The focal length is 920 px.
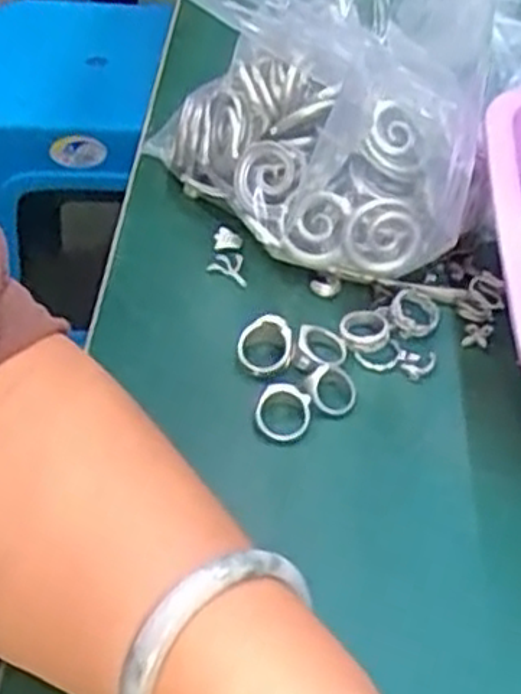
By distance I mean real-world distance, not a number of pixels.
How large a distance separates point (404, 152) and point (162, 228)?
0.138 meters

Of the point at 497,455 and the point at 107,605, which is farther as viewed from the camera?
the point at 497,455

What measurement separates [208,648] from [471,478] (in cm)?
16.7

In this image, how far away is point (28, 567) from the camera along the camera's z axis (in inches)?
11.11

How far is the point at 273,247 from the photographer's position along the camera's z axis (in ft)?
1.483

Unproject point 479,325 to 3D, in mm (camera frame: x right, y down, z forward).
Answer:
(107, -11, 442)

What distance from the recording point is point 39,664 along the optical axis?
0.292 metres

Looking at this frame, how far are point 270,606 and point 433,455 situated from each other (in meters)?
0.144

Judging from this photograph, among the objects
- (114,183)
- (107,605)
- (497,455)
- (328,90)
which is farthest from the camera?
(114,183)

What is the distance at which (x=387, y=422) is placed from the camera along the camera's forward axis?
40.1 cm

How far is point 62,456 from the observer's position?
29.4 centimetres

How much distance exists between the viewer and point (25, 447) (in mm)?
295

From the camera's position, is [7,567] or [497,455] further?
[497,455]

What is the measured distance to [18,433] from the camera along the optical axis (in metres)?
0.297

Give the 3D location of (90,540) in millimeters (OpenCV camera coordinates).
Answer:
(-50, 57, 279)

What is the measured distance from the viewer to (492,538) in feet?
1.201

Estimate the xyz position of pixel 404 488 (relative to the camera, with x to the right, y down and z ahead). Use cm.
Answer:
(6.0, 5.9, 37.9)

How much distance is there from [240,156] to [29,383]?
0.187 meters

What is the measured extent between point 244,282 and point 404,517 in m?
0.146

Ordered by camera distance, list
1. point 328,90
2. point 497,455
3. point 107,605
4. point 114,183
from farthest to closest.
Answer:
1. point 114,183
2. point 328,90
3. point 497,455
4. point 107,605

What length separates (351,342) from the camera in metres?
0.424

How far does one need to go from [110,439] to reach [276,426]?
0.106 meters

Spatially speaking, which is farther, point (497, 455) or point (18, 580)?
point (497, 455)
